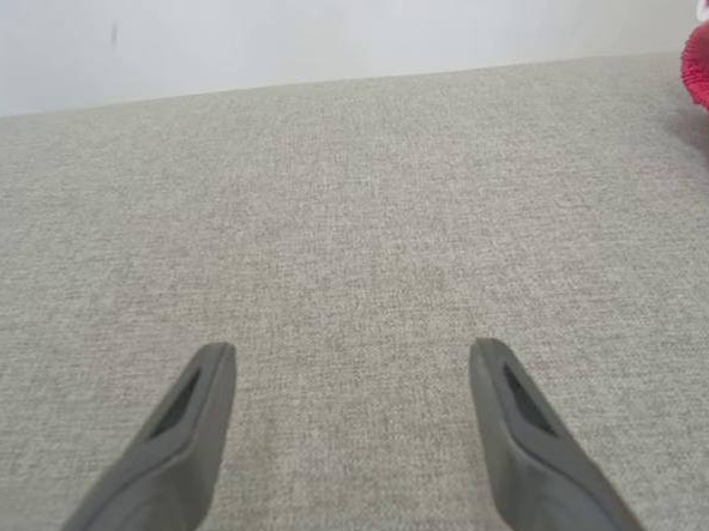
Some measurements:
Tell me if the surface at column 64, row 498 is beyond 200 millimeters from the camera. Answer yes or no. No
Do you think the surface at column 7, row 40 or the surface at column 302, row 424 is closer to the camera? The surface at column 302, row 424
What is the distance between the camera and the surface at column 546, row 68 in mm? Approximately 313 millimeters
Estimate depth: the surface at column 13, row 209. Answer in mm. Approximately 219 millimeters
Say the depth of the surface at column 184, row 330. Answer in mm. Approximately 154 millimeters
